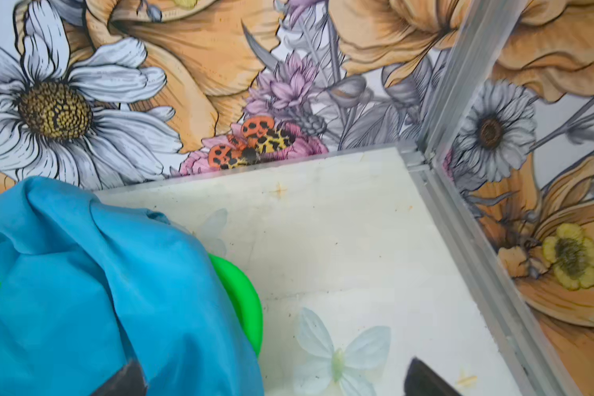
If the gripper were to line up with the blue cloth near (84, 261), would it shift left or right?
Left.
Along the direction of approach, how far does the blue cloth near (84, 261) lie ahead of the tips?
8.3 in.
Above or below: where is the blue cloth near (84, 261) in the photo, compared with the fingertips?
Above.
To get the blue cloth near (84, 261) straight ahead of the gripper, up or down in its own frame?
Down.
